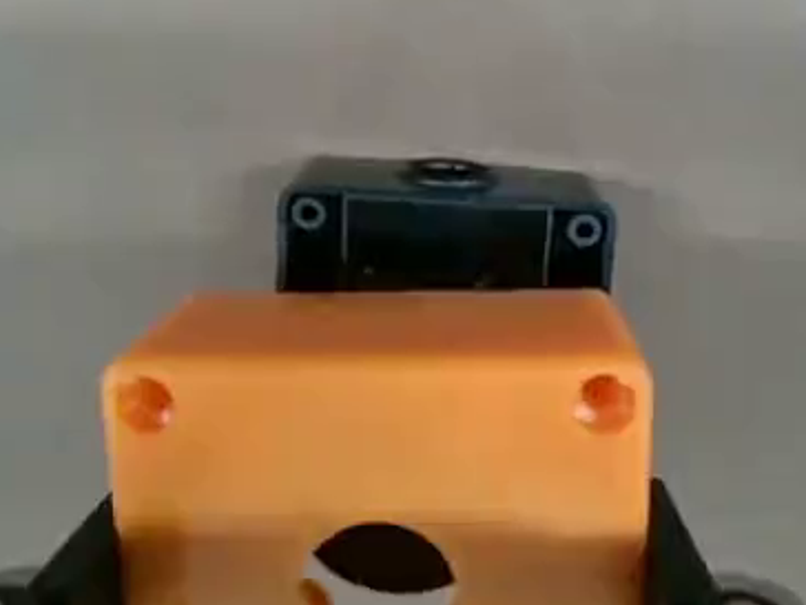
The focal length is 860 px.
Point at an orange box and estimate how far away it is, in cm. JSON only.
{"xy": [384, 493], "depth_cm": 11.9}
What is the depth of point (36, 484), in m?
0.228
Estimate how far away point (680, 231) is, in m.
0.209
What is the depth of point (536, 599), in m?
0.121
